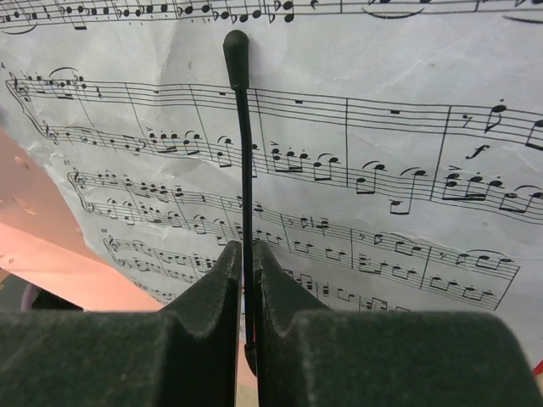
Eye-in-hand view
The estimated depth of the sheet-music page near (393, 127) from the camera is 10.3 cm.
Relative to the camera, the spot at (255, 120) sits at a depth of 11.8 cm.
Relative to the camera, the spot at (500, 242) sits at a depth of 11.6 cm.
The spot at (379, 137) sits 10.7 cm from the camera.
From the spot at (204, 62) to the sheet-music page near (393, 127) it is 5.9 cm.
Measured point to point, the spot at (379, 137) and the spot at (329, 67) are 2.4 cm apart.
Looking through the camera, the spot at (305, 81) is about 10.5 cm away.
